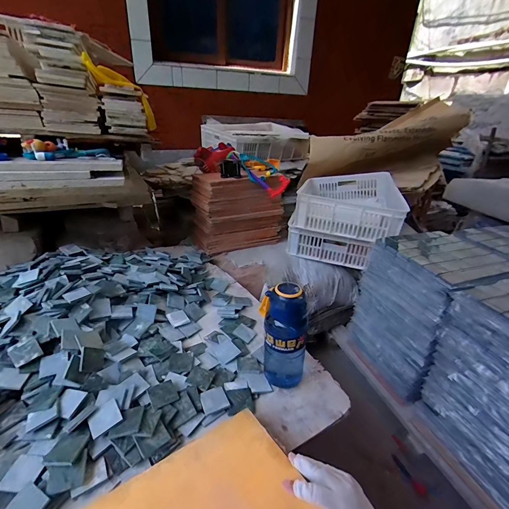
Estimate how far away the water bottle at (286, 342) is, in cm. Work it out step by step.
Edges: (281, 282), (287, 389)
Real size ≈ 22.5 cm
Apparent size = sqrt((287 - 281)^2 + (389 - 282)^2) = 107 px
Focal length ≈ 290 px
Distance = focal length * real size / apparent size = 290 * 22.5 / 107 = 61.0 cm
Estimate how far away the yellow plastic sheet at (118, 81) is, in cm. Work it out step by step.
Edges: (81, 53), (154, 118)
Real size ≈ 31.3 cm
Apparent size = sqrt((154 - 81)^2 + (118 - 53)^2) = 98 px
Distance = focal length * real size / apparent size = 290 * 31.3 / 98 = 92.6 cm
